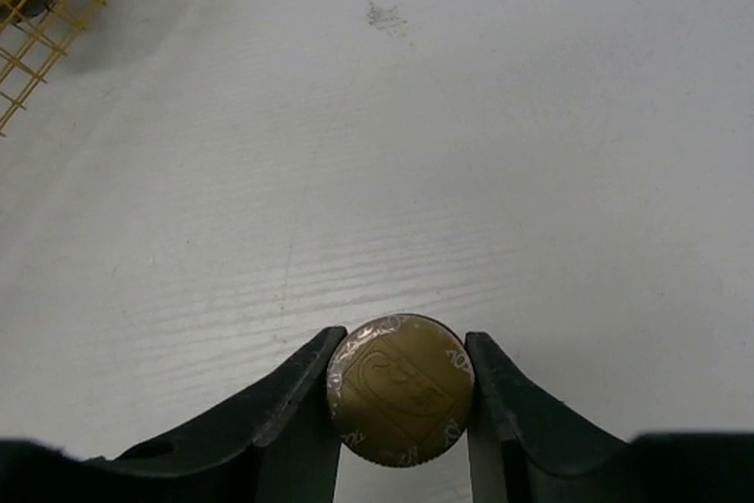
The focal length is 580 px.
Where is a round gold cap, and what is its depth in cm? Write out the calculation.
Pixel: (401, 389)
Edge pixels: (400, 314), (400, 466)
Size in the image = 466 - 314 = 152 px
Real size ≈ 2.9 cm
Distance from the camera = focal length · real size / size in the image = 580 · 2.9 / 152 = 11.1 cm
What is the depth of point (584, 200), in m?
0.266
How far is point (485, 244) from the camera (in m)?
0.261
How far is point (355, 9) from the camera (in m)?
0.275
